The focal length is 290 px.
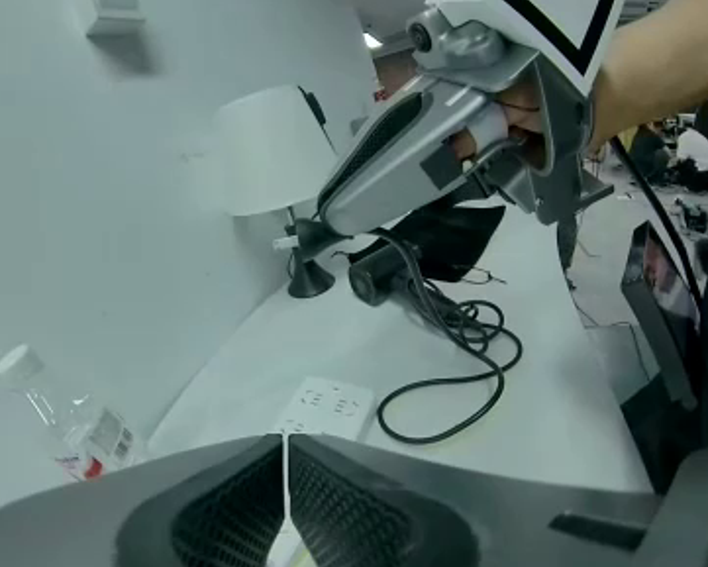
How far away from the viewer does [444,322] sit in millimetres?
389

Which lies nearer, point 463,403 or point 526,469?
point 526,469

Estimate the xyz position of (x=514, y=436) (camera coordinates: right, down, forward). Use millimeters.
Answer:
(158, 141, 258)

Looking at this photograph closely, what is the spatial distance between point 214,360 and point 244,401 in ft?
0.394

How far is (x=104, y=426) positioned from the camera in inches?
6.41

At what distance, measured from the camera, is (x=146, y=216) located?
0.339 meters

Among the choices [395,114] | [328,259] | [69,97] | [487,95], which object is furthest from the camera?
[328,259]

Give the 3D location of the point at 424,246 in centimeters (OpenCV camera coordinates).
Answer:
(14.9, -7.8, 63.2)

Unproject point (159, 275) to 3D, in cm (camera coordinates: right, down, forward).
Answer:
(-27.1, -1.3, 35.8)

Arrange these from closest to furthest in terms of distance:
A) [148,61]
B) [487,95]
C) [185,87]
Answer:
[487,95]
[148,61]
[185,87]

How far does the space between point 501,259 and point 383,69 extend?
17.568ft

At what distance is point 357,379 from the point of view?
35.7cm

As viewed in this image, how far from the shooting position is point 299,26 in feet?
2.608

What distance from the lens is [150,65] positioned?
1.085ft

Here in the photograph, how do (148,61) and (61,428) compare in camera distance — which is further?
(148,61)

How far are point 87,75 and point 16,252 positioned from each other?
253 mm

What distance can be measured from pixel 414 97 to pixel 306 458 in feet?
0.633

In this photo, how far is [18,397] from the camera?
0.168 m

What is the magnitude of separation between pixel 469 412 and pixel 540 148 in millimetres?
248

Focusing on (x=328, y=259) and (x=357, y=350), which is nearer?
(x=357, y=350)

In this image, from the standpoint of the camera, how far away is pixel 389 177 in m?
0.145

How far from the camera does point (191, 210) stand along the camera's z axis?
1.362 ft

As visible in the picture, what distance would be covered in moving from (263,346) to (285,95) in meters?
0.386
